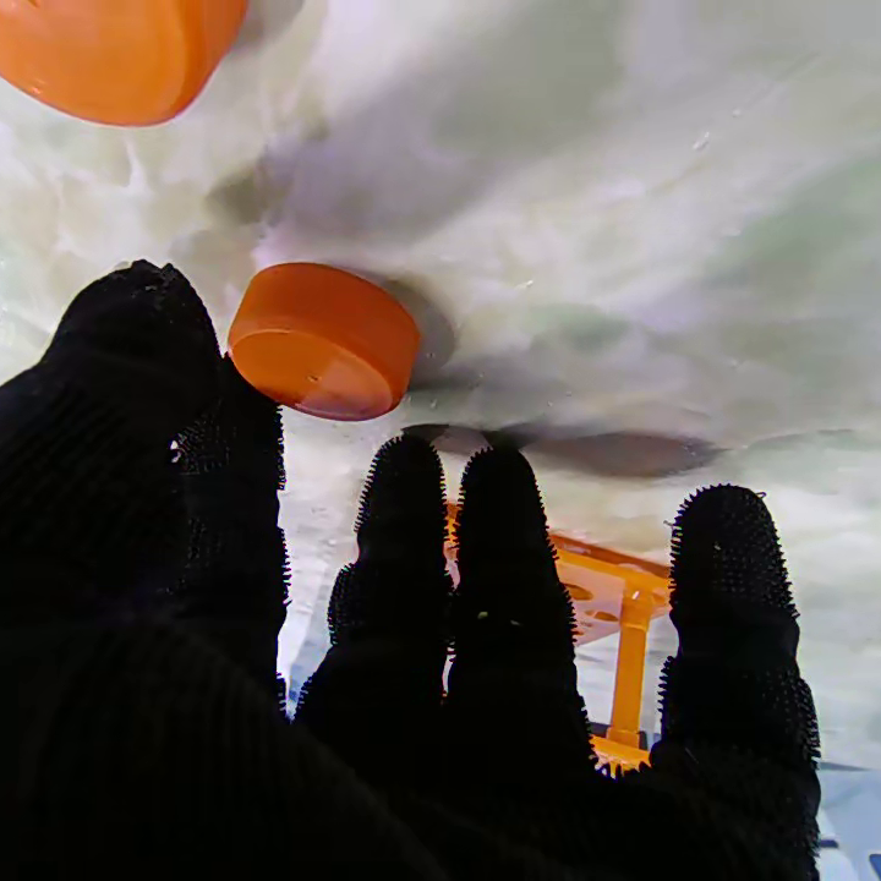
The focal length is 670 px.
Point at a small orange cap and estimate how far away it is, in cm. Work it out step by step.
Location: (324, 334)
Edge pixels: (239, 309), (411, 374)
Size in the image = sqrt((411 - 239)^2 + (374 - 309)^2) = 184 px
Physical size: about 3.3 cm
Distance from the camera = focal length * physical size / size in the image = 670 * 3.3 / 184 = 12.0 cm
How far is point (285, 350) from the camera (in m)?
0.119
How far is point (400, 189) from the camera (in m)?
0.096
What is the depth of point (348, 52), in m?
0.079
